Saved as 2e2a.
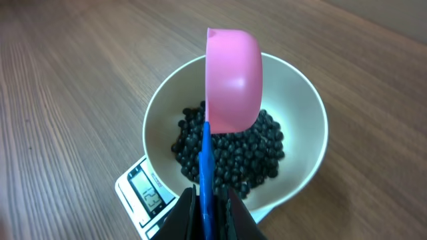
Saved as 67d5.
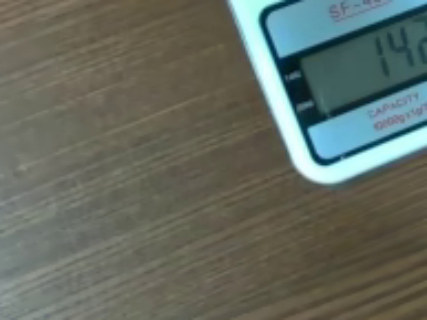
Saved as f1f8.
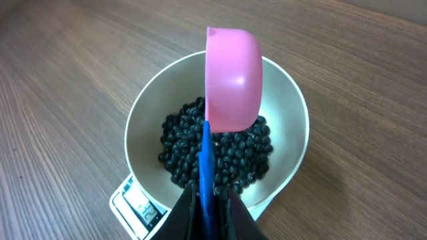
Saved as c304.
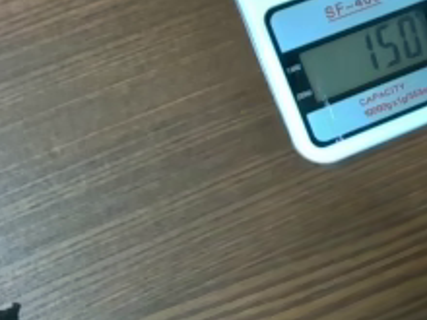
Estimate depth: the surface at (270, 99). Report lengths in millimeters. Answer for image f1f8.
233
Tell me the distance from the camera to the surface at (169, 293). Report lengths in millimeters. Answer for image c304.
249
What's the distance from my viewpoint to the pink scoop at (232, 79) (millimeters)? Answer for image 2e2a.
121
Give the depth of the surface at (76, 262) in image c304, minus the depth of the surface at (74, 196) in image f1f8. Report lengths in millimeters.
-52
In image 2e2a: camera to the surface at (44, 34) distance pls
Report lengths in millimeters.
496
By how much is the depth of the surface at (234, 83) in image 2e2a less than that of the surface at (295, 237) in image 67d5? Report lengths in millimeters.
127
